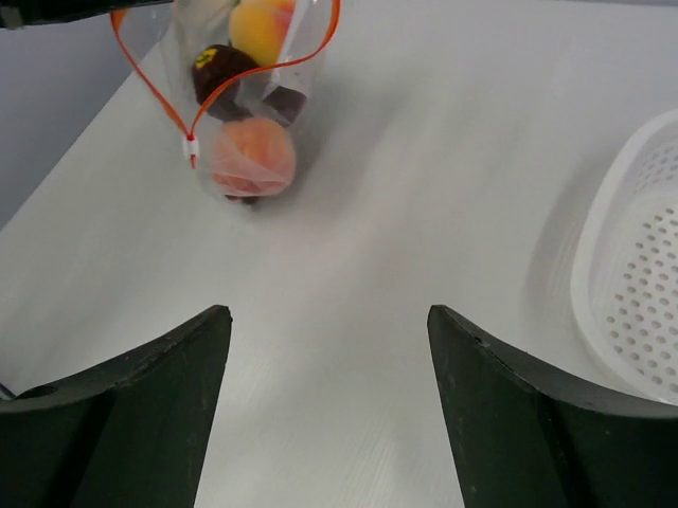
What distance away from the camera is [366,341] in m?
0.38

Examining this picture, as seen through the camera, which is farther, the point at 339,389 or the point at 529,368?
the point at 339,389

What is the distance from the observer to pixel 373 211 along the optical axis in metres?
0.45

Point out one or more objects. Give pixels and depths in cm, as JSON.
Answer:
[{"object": "bag", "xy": [238, 95], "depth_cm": 36.7}, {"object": "peach", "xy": [252, 157], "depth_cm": 36.6}]

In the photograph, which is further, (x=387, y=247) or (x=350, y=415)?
(x=387, y=247)

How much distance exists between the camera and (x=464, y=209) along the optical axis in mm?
418

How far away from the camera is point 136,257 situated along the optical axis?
50.3cm

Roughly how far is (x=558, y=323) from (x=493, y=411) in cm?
29.9

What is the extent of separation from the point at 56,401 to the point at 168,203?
19.85 inches

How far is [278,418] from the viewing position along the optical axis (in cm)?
37.3

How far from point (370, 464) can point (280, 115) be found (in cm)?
32.5

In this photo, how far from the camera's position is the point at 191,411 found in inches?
4.27

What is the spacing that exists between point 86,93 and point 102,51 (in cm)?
7.8

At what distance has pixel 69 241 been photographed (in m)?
0.55

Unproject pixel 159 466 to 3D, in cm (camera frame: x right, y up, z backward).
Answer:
(-3.9, -4.5, -8.9)

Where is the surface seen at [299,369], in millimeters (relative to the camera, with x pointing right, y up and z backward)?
(-37, -105, -389)

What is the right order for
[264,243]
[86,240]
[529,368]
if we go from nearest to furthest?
[529,368]
[264,243]
[86,240]

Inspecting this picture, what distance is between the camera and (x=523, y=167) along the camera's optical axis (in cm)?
42.2
